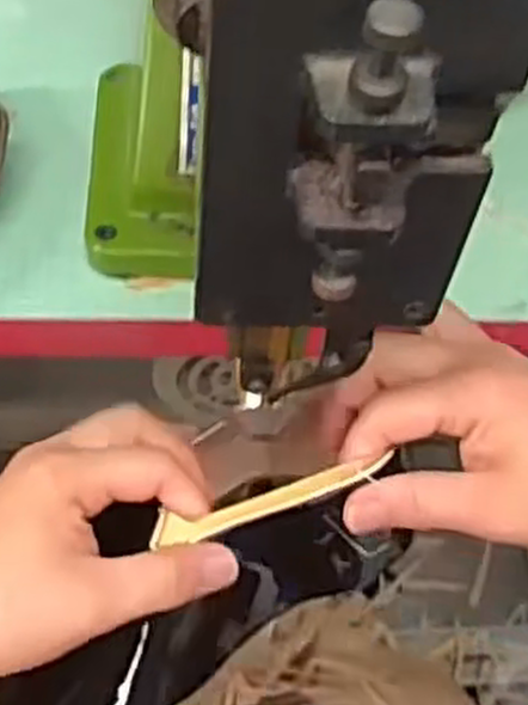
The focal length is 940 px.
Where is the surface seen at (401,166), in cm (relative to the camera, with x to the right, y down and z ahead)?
(3.6, -4.9, 24.4)

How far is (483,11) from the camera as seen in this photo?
0.670 ft

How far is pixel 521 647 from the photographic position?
114.3 cm

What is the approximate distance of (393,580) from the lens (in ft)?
4.089

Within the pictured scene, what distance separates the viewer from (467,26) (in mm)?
207

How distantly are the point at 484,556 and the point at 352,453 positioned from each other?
3.176ft

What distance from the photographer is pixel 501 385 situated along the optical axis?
34.8cm

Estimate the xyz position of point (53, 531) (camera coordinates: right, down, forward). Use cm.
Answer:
(-7.5, 6.2, 33.4)

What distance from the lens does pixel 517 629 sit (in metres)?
1.170

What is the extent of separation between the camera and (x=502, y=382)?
1.144ft

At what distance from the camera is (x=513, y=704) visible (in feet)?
3.743

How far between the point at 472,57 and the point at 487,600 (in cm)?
112.7

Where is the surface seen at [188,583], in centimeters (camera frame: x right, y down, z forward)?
(-2.7, 8.0, 33.9)

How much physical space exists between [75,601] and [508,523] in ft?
0.504

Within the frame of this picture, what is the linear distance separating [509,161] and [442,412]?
38.9cm

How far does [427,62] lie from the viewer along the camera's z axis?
0.702ft

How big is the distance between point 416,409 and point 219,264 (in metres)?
0.118

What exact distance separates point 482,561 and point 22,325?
0.872 m
